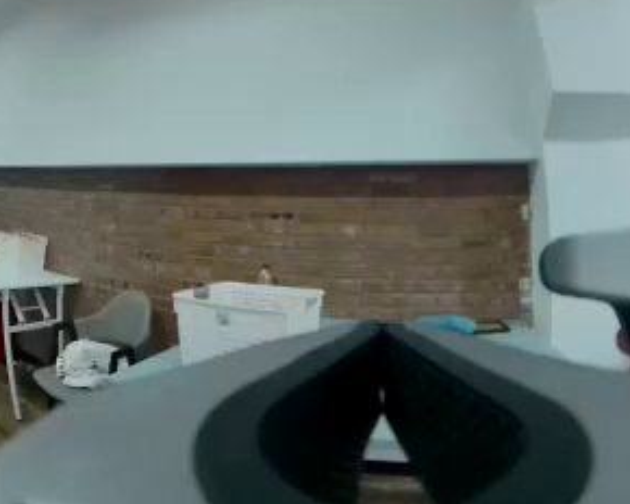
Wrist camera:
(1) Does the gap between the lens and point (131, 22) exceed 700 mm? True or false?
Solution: True
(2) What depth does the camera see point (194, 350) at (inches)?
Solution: 35 in
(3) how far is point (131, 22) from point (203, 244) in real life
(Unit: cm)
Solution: 144 cm
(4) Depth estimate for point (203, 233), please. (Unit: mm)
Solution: 1641 mm
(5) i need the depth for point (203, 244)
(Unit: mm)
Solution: 1643 mm
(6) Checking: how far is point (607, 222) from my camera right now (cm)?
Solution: 95 cm
